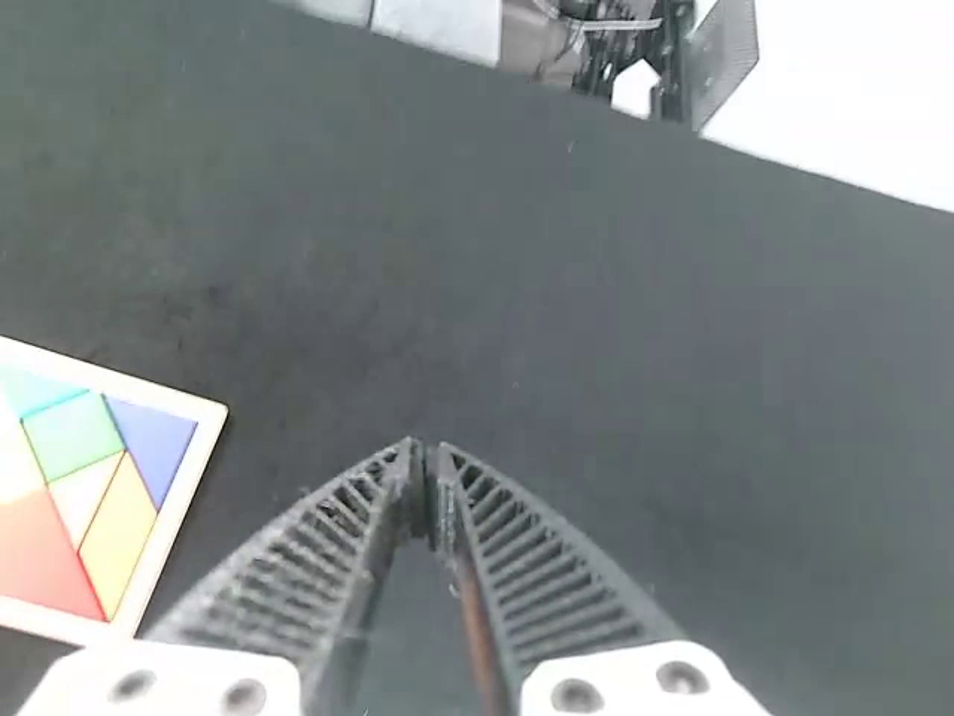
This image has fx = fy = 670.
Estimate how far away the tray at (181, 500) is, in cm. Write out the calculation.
Actual size ~ 12.3 cm
Edge pixels: (34, 633), (115, 372)
Size in pixels = sqrt((115 - 34)**2 + (633 - 372)**2) = 273 px
Distance from the camera = focal length * actual size / size in pixels = 670 * 12.3 / 273 = 30.2 cm
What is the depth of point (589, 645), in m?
0.085
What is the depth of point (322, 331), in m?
0.387
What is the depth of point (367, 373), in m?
0.382
